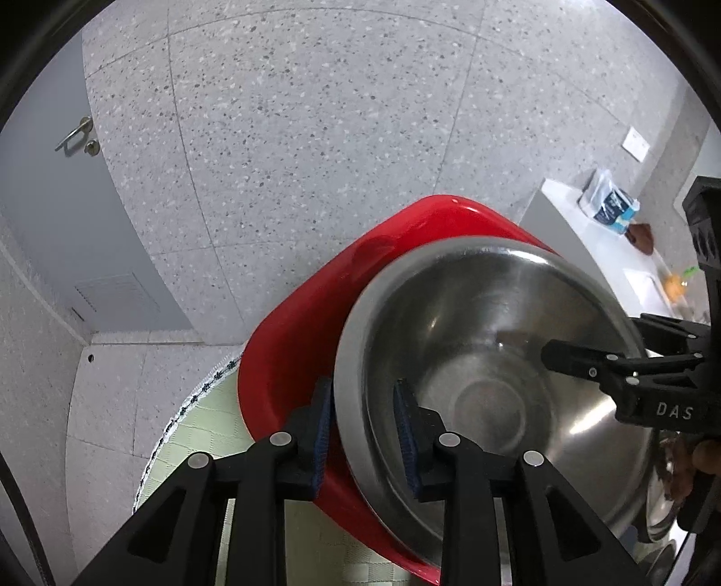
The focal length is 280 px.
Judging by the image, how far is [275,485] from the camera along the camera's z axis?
0.200ft

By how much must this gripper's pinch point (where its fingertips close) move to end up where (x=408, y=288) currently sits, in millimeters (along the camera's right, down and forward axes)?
(27, -48, 23)

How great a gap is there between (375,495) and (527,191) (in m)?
0.94

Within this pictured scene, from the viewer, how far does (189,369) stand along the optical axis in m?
1.13

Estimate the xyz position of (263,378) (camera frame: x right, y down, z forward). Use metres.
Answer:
(-0.052, 0.036, 0.141)

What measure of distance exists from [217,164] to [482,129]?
66.9 centimetres

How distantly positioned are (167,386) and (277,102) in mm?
1248

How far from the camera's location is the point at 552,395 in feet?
0.57

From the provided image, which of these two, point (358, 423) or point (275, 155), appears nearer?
point (358, 423)

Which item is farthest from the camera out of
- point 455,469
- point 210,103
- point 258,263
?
point 258,263

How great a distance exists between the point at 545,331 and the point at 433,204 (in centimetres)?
14.7

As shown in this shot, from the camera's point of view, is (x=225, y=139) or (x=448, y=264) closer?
(x=448, y=264)

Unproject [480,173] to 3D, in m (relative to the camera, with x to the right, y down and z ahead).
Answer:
(0.337, -0.391, 0.668)

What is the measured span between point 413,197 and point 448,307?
64.4 centimetres

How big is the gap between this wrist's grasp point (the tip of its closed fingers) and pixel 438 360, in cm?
7.7

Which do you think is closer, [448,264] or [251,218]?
[448,264]

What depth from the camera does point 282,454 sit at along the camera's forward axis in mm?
72

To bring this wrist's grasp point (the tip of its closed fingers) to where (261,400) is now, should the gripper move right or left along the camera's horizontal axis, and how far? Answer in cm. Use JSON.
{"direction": "left", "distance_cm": 5.1}

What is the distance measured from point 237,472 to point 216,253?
87.3 centimetres

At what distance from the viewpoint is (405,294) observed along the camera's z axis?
0.499 feet

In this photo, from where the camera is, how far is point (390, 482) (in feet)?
0.30

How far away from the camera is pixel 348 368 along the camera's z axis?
0.368ft

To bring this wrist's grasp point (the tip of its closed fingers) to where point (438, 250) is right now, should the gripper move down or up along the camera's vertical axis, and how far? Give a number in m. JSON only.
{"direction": "up", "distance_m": 0.073}

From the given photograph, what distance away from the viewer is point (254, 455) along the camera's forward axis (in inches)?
2.72

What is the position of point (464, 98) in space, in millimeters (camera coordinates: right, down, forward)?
(241, -499, 476)

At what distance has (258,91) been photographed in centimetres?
42.3

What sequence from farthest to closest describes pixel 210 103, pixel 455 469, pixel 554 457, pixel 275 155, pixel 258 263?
pixel 258 263 → pixel 275 155 → pixel 210 103 → pixel 554 457 → pixel 455 469
